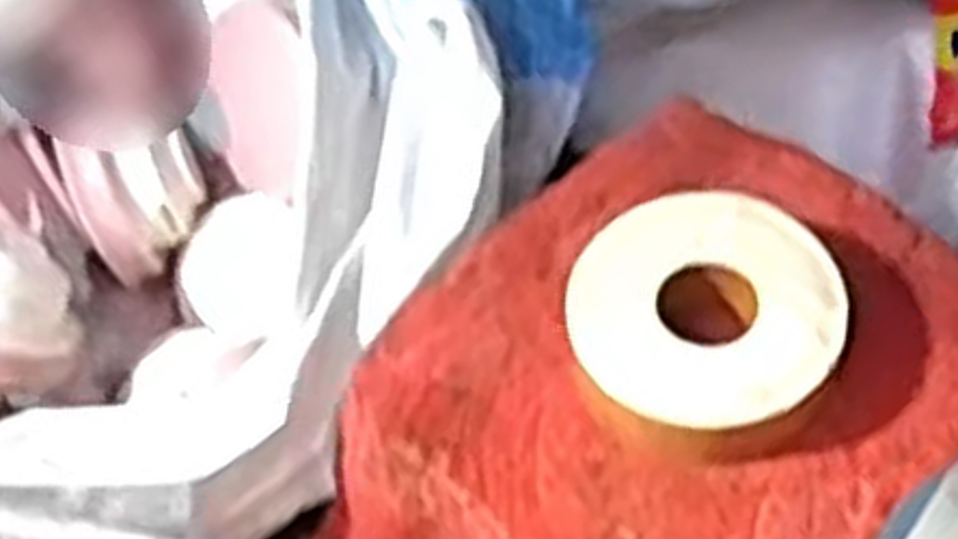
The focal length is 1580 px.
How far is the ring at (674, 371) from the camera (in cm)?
57.6
